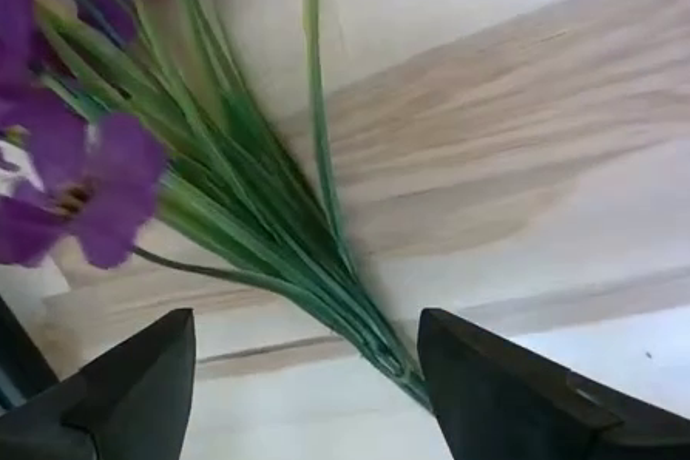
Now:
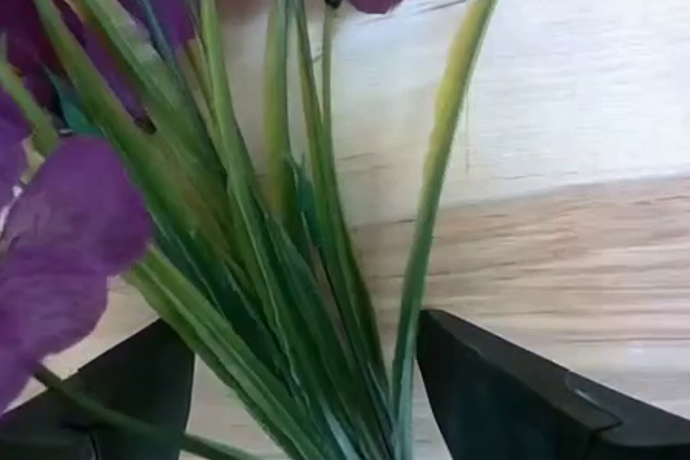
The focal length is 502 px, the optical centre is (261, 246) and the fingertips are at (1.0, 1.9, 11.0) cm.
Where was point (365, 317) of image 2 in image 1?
[301, 182]
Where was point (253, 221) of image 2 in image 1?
[211, 138]
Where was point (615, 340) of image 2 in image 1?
[484, 155]
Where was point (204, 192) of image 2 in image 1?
[174, 128]
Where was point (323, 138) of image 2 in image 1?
[235, 70]
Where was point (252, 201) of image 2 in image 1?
[206, 126]
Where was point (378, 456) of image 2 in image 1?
[332, 269]
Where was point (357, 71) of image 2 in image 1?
[241, 18]
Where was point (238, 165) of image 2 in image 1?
[190, 106]
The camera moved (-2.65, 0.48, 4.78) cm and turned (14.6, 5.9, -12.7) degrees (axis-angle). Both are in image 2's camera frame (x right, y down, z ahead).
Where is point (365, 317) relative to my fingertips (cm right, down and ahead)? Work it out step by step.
In image 1: (301, 182)
Lens distortion: small
Without the rotation = (301, 182) rotated by (-14.6, -5.9, 12.7) degrees = (248, 314)
Disparity in x = 248 − 365 = -117 px
Pixels from centre = 248 − 261 = -13 px
Depth = (focal length × move right − pixels from centre × move ahead) ÷ disparity = (502 × (-2.65) − (-13) × 4.78) ÷ (-117) = (-1330.3 − (-62.14)) ÷ (-117) = -1268.16 ÷ (-117) = 10.8 cm
Right of the camera = (x − centre x) × depth ÷ focal length = (365 − 261) × 10.8 ÷ 502 = 2.2 cm
Down from the camera = (y − centre y) × depth ÷ focal length = (317 − 246) × 10.8 ÷ 502 = 1.5 cm
From the fingertips = (right, down, depth) − fingertips = (2.2, 1.5, 10.8) − (1.0, 1.9, 11.0) = (1.2, -0.4, -0.2) cm
Would the fingertips close on that exact spot? yes
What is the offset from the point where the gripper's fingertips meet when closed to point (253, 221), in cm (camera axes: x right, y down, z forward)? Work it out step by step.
In image 1: (211, 138)
Lens distortion: small
Without the rotation = (211, 138) rotated by (-14.6, -5.9, 12.7) degrees = (171, 252)
Disparity in x = 171 − 253 = -82 px
Pixels from centre = 171 − 261 = -90 px
Depth = (focal length × move right − pixels from centre × move ahead) ÷ disparity = (502 × (-2.65) − (-90) × 4.78) ÷ (-82) = (-1330.3 − (-430.2)) ÷ (-82) = -900.1 ÷ (-82) = 11.0 cm
Right of the camera = (x − centre x) × depth ÷ focal length = (253 − 261) × 11.0 ÷ 502 = -0.2 cm
Down from the camera = (y − centre y) × depth ÷ focal length = (221 − 246) × 11.0 ÷ 502 = -0.5 cm
From the fingertips = (right, down, depth) − fingertips = (-0.2, -0.5, 11.0) − (1.0, 1.9, 11.0) = (-1.2, -2.4, 0.0) cm
Would the fingertips close on that exact spot? no
